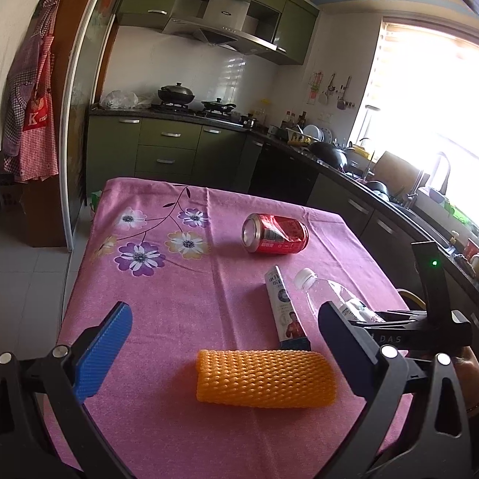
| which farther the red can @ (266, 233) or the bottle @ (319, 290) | The red can |
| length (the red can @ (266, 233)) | 11.8 centimeters |
